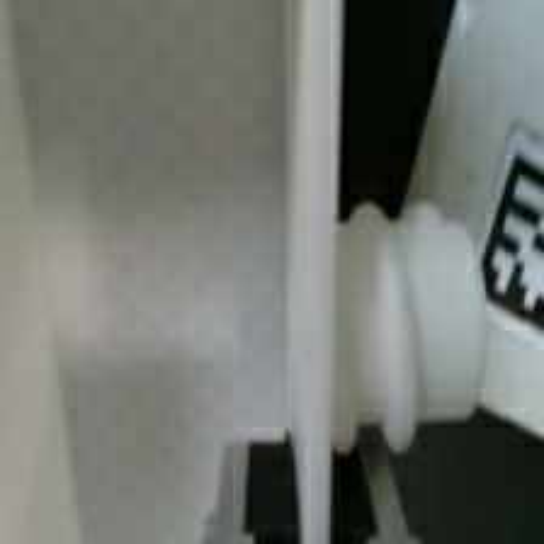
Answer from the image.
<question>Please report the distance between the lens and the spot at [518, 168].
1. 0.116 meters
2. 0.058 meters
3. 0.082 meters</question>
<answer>3</answer>
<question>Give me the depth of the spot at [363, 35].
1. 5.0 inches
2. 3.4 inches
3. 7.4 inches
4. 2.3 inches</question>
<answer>2</answer>
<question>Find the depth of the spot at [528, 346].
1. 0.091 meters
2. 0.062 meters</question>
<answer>1</answer>
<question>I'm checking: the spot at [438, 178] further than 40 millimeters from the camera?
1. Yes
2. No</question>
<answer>1</answer>
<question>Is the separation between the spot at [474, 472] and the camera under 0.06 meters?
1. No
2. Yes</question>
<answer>1</answer>
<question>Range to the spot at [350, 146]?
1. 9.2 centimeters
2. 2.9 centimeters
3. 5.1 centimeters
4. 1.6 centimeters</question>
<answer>1</answer>
